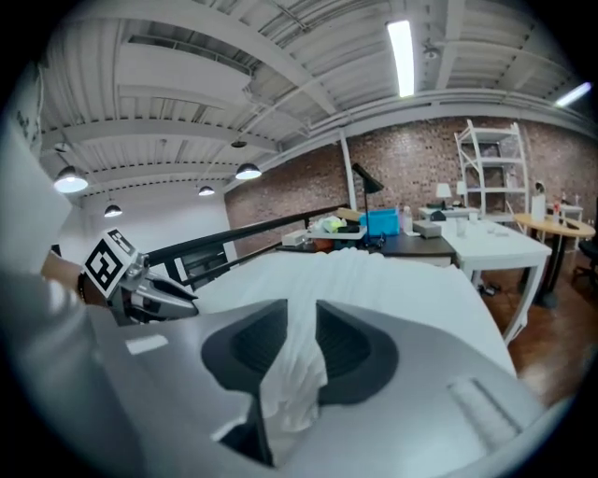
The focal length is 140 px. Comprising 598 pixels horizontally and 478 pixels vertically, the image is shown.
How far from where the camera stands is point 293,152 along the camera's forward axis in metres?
3.356

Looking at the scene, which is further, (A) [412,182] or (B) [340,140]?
(B) [340,140]

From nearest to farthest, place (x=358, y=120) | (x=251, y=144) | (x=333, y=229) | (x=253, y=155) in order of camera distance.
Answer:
(x=333, y=229), (x=358, y=120), (x=251, y=144), (x=253, y=155)

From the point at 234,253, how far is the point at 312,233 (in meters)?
6.622

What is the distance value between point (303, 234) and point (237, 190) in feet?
16.818

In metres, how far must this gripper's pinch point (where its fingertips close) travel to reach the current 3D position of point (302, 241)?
1.072

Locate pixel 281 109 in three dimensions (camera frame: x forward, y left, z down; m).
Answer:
(2.122, 0.364, -2.301)

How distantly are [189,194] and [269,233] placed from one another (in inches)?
149.77

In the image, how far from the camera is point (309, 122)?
238.5 centimetres

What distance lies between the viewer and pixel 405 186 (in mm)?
2158

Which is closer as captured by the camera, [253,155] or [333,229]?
[333,229]

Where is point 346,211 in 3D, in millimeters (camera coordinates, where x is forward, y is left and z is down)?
(1224, -404, -191)

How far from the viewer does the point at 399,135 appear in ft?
6.474

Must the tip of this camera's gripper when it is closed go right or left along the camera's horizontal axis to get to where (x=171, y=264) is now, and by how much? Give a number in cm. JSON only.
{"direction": "left", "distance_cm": 72.5}

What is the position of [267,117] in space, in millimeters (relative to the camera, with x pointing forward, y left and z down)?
(2318, 671, -2321)

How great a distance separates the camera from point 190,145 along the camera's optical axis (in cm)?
247.4

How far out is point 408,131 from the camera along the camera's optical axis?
6.047 feet

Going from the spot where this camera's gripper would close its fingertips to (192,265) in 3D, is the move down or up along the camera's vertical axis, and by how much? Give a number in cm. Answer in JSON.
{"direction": "down", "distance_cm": 135.3}

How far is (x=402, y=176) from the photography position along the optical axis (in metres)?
2.152

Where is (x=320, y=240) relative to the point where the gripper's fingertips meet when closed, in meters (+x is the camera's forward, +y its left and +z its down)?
(0.823, -0.133, -0.002)

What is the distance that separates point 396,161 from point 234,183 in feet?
17.757

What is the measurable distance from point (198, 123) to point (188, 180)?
3.862m

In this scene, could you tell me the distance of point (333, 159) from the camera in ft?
9.393

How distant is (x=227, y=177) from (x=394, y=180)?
625.2cm

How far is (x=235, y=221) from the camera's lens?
19.236 ft

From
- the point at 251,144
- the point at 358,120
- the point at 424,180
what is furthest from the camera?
the point at 251,144
